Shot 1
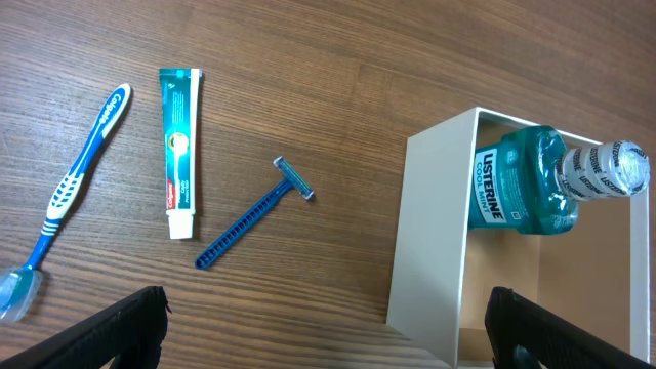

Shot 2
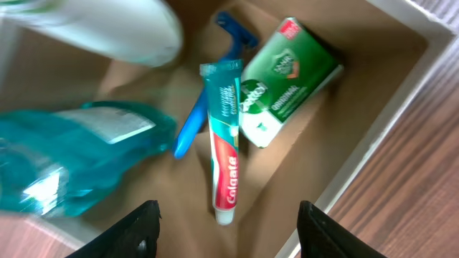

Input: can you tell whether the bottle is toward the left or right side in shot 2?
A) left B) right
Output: A
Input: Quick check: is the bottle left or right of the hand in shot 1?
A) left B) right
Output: B
